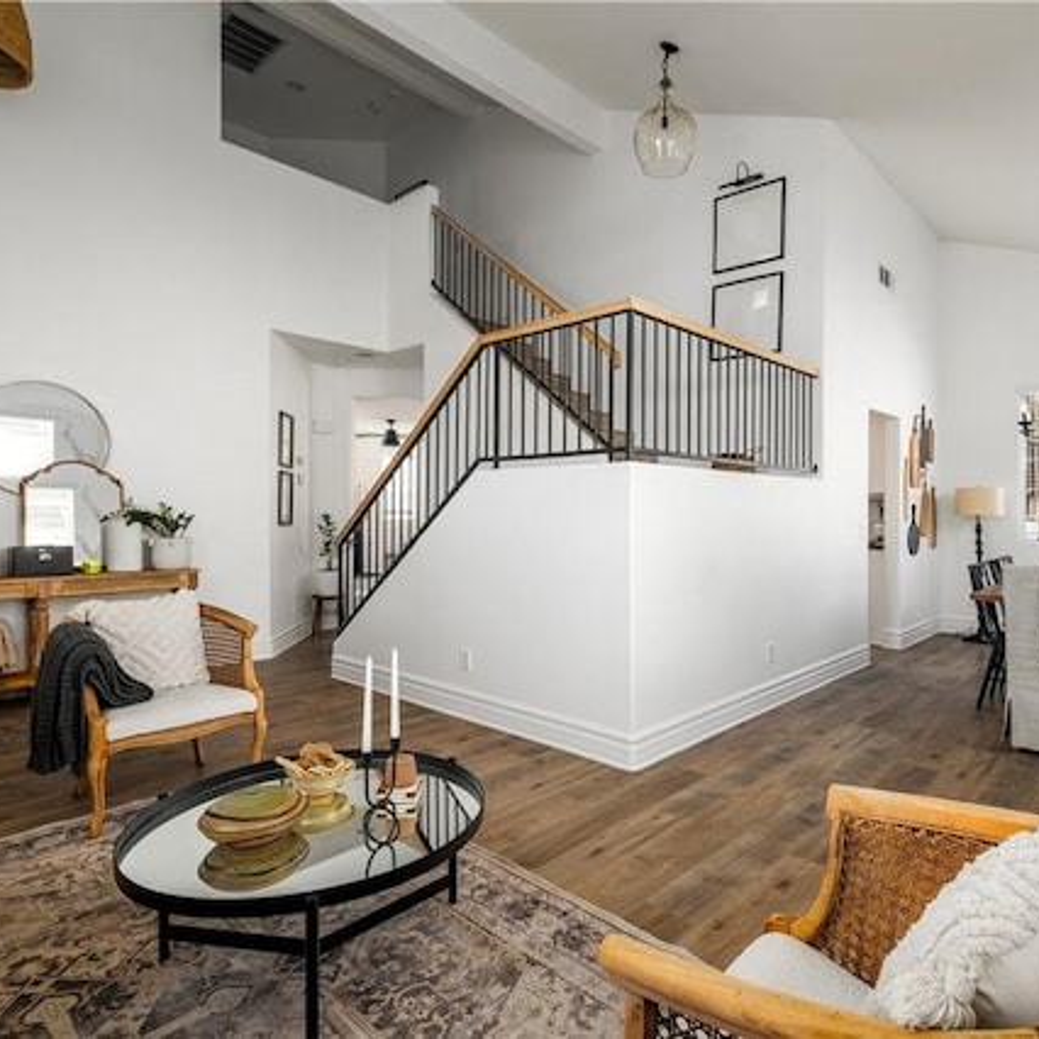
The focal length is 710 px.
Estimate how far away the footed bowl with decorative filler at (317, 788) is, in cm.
212.7
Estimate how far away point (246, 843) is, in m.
1.908
